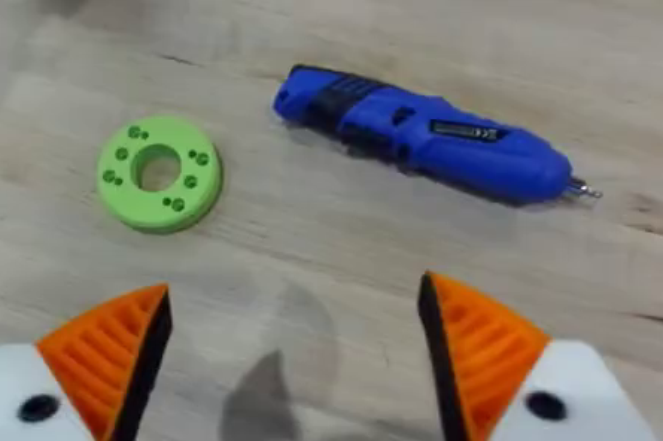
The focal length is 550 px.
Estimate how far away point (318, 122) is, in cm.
39.7
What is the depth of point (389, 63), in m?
0.43
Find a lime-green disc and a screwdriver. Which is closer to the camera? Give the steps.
Lime-green disc: at (160, 173), depth ≈ 41.6 cm
Screwdriver: at (426, 133), depth ≈ 36.7 cm
Comparison: 36.7 < 41.6
Closer: screwdriver
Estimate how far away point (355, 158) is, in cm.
40.9
